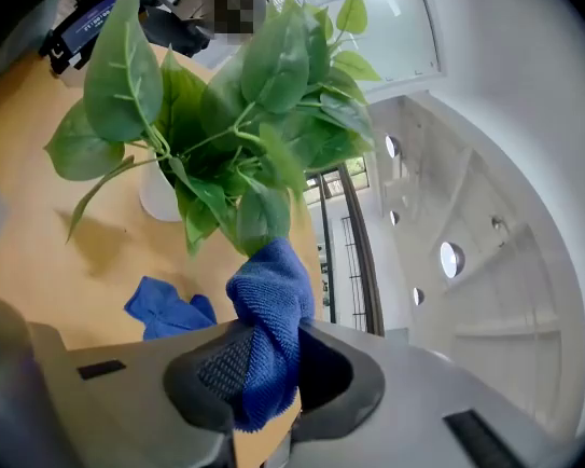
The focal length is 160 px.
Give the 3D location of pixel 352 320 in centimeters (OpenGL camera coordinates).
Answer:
(231.0, -323.3, -556.9)

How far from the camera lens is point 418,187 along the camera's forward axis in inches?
175.07

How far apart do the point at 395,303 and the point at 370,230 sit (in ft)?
10.10

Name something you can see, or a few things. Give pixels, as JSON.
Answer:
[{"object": "bunched blue microfibre cloth", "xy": [272, 306]}, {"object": "small white pot", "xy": [159, 198]}]

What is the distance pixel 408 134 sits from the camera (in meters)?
3.53

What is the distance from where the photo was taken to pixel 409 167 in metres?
4.18

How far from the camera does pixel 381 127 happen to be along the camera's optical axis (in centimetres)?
375.2

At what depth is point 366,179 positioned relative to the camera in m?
6.30

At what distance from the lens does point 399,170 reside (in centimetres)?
413.0

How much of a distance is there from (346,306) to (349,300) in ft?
0.92

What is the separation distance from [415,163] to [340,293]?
526.5 centimetres

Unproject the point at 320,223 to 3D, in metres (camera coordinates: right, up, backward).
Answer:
(1.279, 0.466, -7.405)

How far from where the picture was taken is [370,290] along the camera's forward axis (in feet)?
2.49

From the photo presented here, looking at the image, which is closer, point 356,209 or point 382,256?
point 356,209

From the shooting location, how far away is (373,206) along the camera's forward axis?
7.03 metres

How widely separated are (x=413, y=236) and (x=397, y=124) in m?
4.04

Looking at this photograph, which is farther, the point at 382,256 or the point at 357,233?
the point at 382,256
